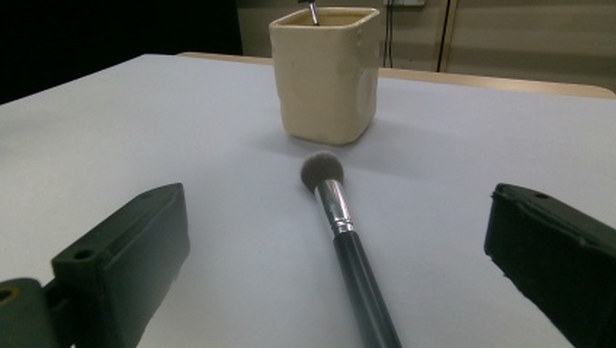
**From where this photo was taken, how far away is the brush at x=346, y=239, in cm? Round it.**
That's 19 centimetres.

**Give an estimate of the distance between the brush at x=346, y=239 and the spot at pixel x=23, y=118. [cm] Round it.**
I'd say 50 centimetres.

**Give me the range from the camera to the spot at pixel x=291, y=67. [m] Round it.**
Somewhere near 0.27 metres.

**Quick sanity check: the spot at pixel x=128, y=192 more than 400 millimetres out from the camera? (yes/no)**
no

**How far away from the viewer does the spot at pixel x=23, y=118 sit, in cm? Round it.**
44 centimetres from the camera.

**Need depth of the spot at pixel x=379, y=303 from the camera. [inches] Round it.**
That's 6 inches.

